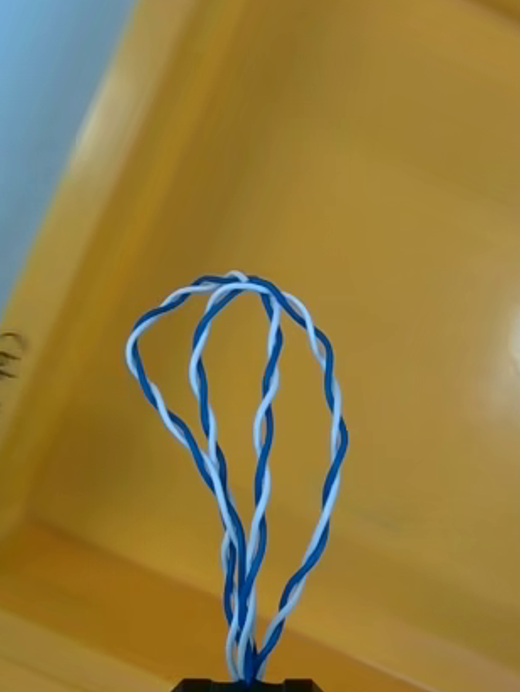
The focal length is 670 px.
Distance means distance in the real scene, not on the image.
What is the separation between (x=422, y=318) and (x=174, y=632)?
0.159 m

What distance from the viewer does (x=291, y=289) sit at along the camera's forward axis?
27.4 centimetres

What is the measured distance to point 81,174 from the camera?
0.205 meters

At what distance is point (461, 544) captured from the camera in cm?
28.3

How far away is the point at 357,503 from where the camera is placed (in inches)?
11.06

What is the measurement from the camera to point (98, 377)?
274 millimetres

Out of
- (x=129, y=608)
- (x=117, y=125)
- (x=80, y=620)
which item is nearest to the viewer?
(x=117, y=125)

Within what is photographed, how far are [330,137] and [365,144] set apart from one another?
0.047 ft

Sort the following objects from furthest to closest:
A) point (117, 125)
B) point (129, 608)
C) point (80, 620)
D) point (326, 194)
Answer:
point (326, 194)
point (129, 608)
point (80, 620)
point (117, 125)

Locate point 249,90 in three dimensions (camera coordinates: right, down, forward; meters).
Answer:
(-0.004, -0.101, 0.267)

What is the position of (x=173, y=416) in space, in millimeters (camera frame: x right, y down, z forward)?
(-36, 29, 277)

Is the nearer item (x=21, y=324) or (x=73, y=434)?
(x=21, y=324)

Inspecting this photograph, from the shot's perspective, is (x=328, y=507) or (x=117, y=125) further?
(x=328, y=507)

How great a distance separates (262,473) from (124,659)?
0.092 metres

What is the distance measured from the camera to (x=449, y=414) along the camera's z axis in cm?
27.9

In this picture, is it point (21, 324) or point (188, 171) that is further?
point (188, 171)

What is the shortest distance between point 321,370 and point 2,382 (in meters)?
0.127

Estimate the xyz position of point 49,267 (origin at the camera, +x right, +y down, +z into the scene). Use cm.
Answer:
(-6.5, -2.4, 20.6)

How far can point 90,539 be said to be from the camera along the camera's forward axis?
11.01 inches

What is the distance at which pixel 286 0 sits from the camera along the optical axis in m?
0.265

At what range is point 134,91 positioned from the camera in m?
0.203

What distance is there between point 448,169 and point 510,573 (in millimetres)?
173

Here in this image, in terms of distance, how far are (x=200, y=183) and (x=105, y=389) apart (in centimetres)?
9.2
